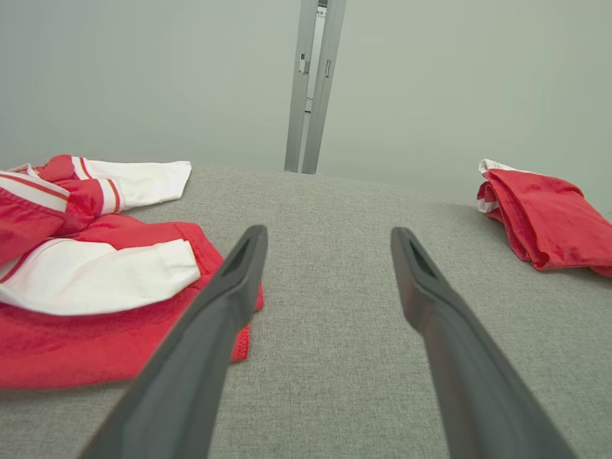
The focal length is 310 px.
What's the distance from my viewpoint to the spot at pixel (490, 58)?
0.649 m

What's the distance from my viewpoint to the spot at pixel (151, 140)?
0.710 m

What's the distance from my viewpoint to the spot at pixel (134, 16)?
0.574 m

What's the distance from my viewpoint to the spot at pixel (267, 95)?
0.670 m

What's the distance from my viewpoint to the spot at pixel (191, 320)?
0.071 m

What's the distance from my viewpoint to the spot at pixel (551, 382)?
0.216 m

